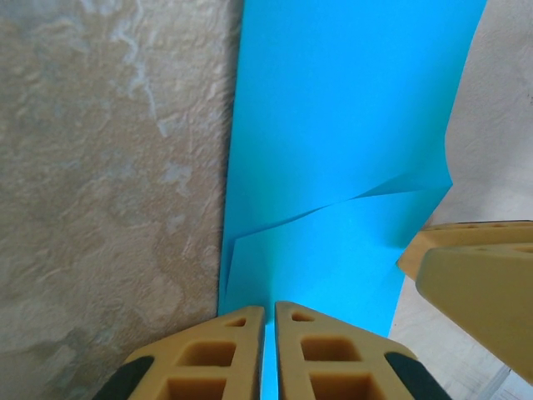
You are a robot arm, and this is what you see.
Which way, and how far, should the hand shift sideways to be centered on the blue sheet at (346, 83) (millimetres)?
20 millimetres to the right
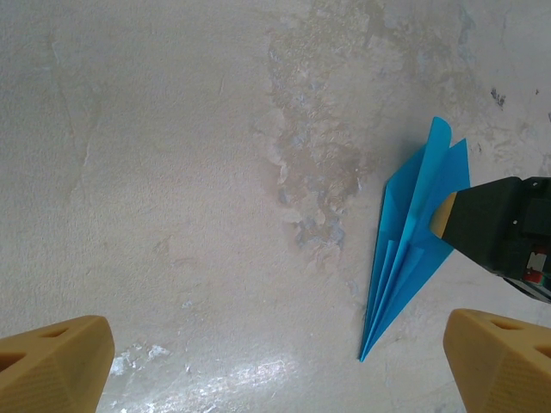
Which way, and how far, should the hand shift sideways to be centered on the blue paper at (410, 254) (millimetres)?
107 millimetres to the right
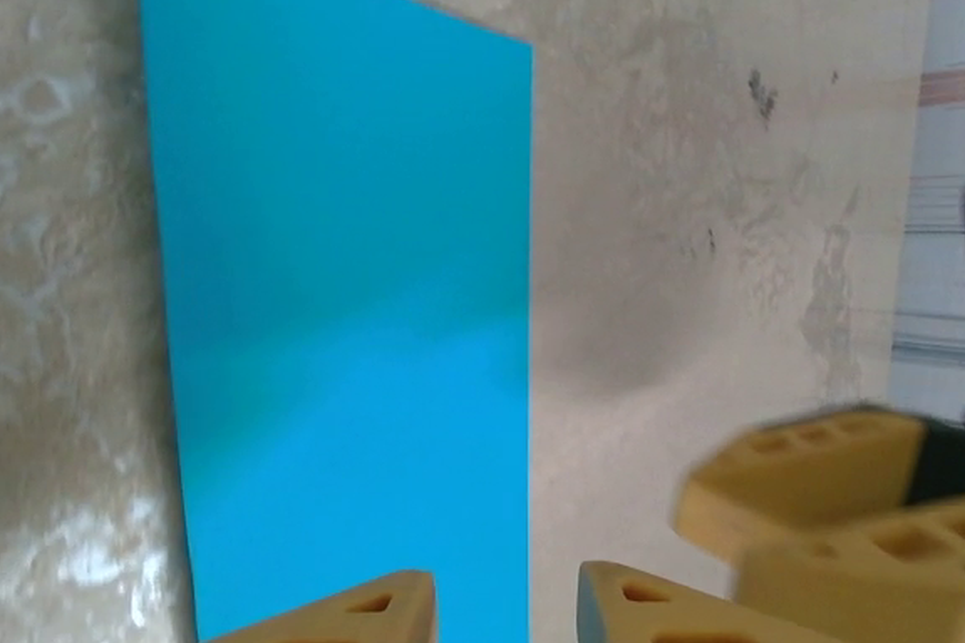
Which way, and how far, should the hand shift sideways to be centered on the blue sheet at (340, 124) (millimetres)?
32 millimetres to the left
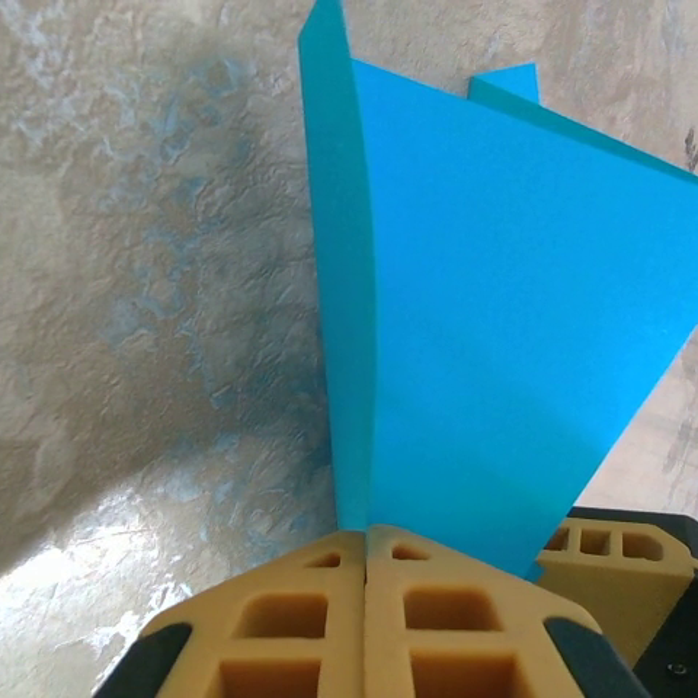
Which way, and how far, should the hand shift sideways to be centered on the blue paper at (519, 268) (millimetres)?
29 millimetres to the right
